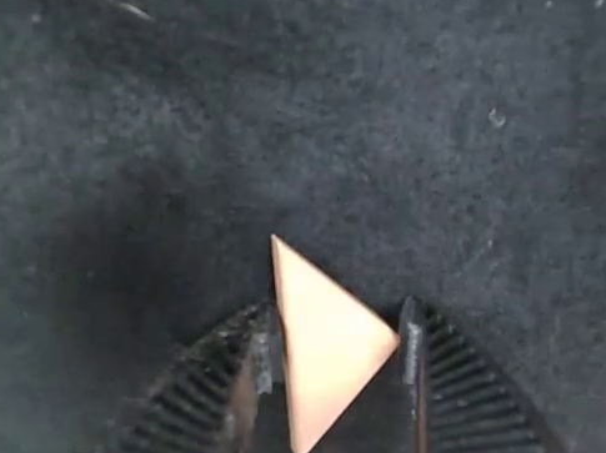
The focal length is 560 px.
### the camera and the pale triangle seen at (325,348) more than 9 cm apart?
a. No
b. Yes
b

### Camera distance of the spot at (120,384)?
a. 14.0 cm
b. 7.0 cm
a

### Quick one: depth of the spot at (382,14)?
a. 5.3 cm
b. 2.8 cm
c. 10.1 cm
c

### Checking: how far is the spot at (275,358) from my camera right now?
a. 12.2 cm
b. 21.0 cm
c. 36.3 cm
a

